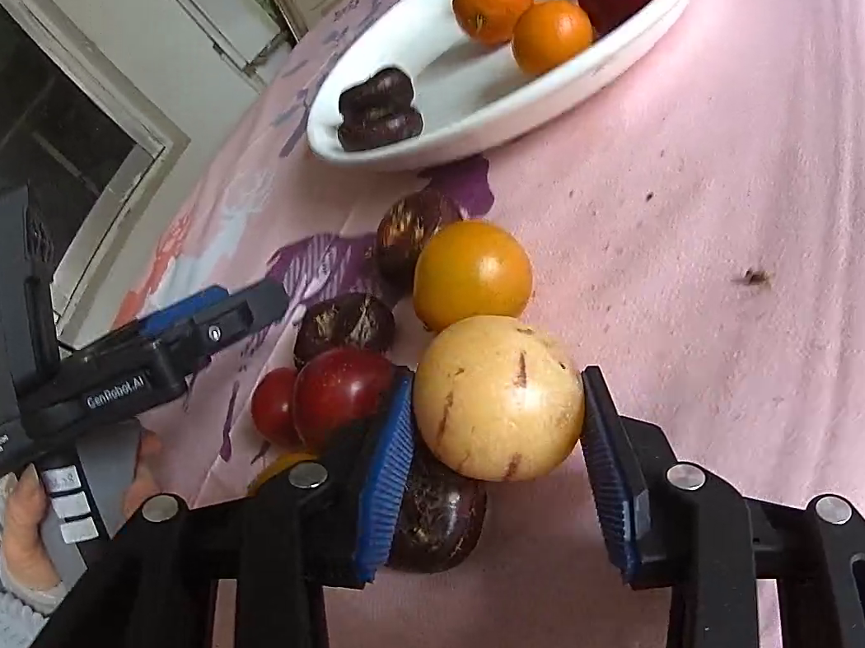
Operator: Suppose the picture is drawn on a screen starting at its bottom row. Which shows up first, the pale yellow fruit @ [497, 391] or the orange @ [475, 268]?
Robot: the pale yellow fruit
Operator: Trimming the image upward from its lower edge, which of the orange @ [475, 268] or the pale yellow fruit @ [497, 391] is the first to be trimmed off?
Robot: the pale yellow fruit
